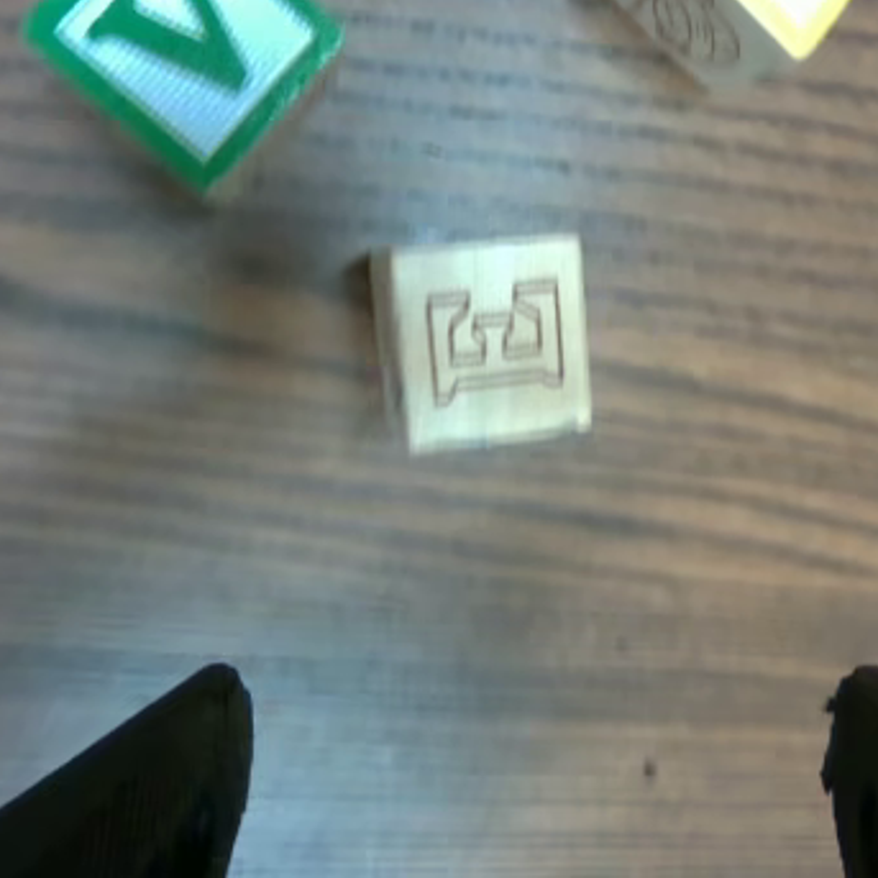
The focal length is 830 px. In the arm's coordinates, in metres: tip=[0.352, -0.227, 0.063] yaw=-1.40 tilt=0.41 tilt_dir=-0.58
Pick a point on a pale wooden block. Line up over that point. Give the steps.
Pale wooden block: at (482, 303)
Going straight down, the gripper lands at: (426, 538)
Gap right in the image ≈ 0.004 m
Gap up in the image ≈ 0.045 m
Image right, in the arm's axes = (cos(yaw), sin(yaw)) = (cos(-1.40), sin(-1.40)) = (0.170, -0.985)
Image up, in the arm's axes = (-sin(yaw), cos(yaw)) = (0.985, 0.170)
Move = gap right * image right + gap up * image up = 0.004 * (0.170, -0.985) + 0.045 * (0.985, 0.170) = (0.045, 0.004) m
Target = tip + move = (0.352, -0.227) + (0.045, 0.004) = (0.397, -0.223) m
Distance to move = sqrt(0.045^2 + 0.004^2) = 0.045 m
Lined up before the move (within 0.02 m)? 0.045 >= 0.02, so no
